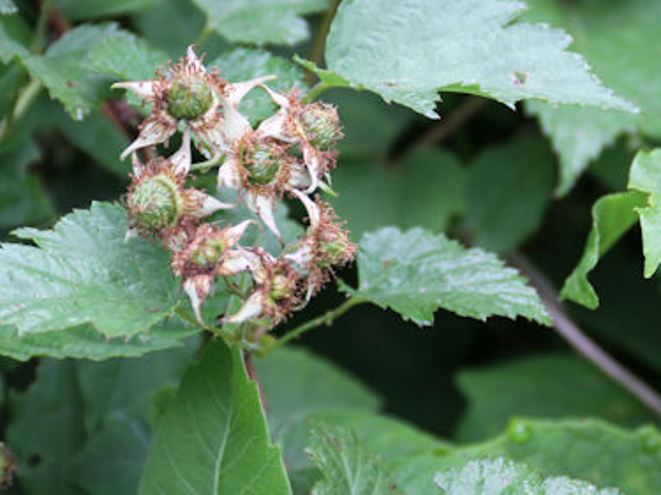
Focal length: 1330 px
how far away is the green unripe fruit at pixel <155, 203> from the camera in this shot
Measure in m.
It's 0.226 meters away.

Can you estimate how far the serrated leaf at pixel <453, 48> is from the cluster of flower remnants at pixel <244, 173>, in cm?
It's about 5.3 centimeters.

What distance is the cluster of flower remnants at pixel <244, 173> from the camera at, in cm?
It's roughly 23.0 centimeters from the lens.

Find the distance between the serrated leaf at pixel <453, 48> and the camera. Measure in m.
Looks like 0.256 meters.

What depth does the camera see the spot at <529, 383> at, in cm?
Roughly 37.9 centimeters.

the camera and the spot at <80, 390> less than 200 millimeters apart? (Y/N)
N

